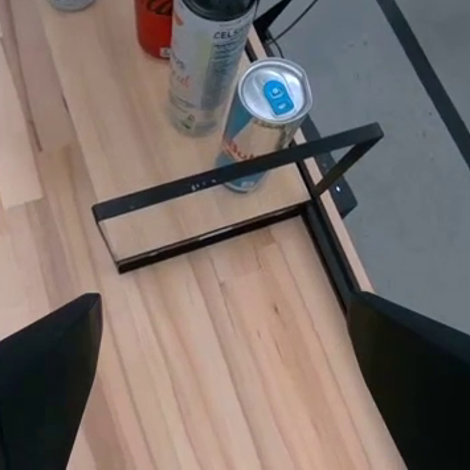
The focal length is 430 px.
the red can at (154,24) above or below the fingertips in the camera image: above
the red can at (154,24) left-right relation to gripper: left
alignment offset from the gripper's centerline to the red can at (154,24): 4.3 centimeters left and 9.8 centimeters up
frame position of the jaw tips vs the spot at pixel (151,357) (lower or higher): higher
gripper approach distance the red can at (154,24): 34.2 centimeters
